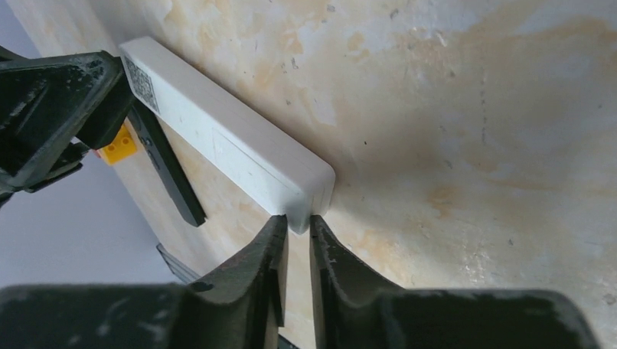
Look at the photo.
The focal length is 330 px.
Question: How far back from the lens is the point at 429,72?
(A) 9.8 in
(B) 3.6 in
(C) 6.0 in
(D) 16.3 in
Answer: (B) 3.6 in

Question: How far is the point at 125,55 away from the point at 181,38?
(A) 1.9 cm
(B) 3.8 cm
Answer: (B) 3.8 cm

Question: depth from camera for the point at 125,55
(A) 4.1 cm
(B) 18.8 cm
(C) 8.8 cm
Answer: (B) 18.8 cm

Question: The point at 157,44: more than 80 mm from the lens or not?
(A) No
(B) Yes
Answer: (B) Yes

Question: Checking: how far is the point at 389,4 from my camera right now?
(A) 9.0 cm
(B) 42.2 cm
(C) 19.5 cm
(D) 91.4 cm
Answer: (A) 9.0 cm

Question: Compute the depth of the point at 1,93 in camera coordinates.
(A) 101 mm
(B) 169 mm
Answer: (B) 169 mm

